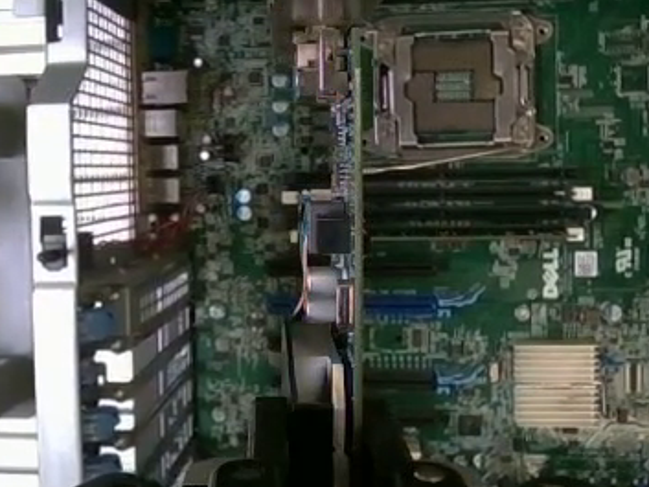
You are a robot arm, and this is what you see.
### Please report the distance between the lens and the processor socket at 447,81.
Depth: 38.1 cm.

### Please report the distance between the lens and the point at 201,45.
Depth: 38.8 cm.

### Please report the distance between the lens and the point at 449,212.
Depth: 38.8 cm.

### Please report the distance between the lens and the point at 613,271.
Depth: 39.0 cm.

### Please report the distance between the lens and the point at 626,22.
Depth: 37.5 cm.

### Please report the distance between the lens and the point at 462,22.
Depth: 37.7 cm.

